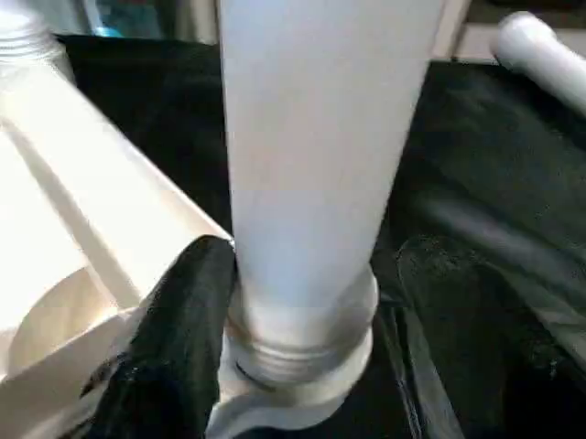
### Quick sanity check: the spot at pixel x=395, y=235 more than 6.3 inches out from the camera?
yes

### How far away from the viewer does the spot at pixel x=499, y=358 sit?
about 2.5 inches

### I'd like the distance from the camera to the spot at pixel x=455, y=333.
about 2.9 inches

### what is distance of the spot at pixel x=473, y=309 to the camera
about 2.7 inches

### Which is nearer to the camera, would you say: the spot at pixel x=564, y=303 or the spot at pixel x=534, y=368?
the spot at pixel x=534, y=368

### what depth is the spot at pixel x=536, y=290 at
about 8.3 inches

